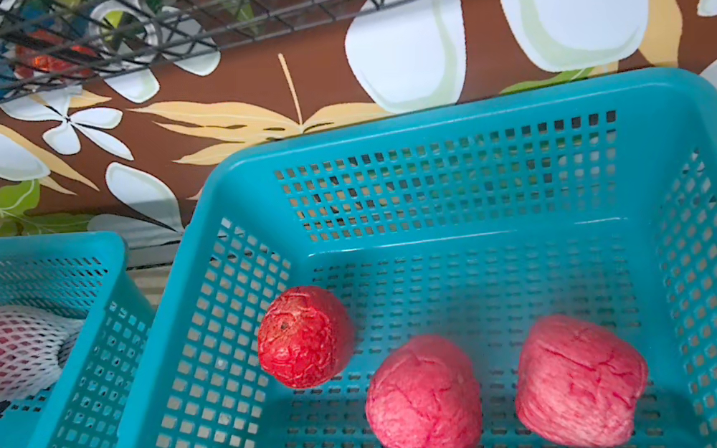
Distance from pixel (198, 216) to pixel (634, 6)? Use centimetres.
31.8 cm
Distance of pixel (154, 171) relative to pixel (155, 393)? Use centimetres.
21.8 cm
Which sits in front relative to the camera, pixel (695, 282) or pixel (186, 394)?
pixel (695, 282)
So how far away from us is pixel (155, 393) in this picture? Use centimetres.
30.8 cm
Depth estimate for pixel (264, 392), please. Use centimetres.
37.6 cm
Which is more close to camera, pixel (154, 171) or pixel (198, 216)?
pixel (198, 216)
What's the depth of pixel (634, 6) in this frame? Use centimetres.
27.1 cm
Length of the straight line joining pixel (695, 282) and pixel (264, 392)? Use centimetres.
30.0 cm
